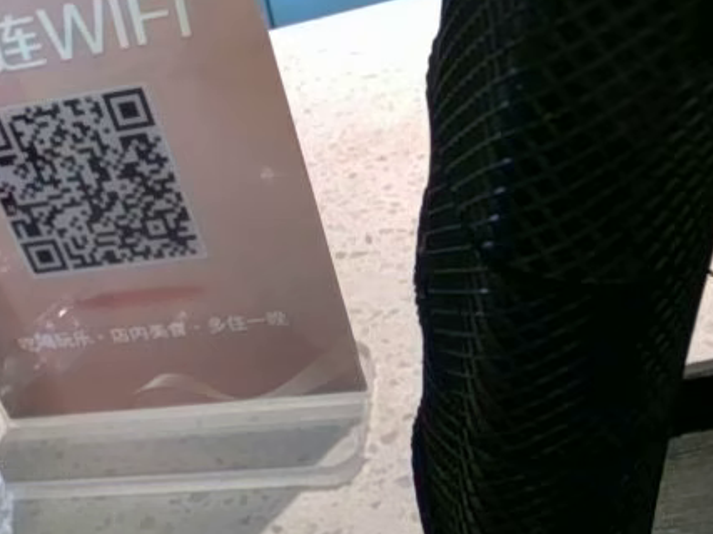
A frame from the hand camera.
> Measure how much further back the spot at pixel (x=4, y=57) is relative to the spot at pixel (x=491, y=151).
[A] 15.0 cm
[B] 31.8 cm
A
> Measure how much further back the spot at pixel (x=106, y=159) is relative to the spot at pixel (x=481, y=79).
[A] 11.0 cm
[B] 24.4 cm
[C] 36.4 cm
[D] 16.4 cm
D
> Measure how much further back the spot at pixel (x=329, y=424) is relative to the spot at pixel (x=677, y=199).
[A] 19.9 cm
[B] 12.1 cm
A
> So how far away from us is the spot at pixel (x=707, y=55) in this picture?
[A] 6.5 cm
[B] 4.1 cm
A
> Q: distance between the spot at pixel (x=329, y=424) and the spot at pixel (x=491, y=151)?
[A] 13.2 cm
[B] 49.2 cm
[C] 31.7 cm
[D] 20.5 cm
D
